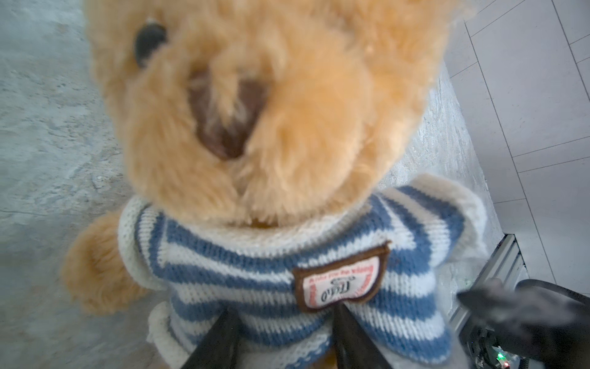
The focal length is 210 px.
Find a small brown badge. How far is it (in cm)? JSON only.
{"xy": [347, 279], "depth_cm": 7.2}
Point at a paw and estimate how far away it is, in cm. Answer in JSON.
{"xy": [99, 282], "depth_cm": 10.8}
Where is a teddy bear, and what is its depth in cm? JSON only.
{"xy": [265, 100], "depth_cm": 5.3}
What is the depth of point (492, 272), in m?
0.41
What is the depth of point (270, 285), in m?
0.07
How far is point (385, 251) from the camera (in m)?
0.07
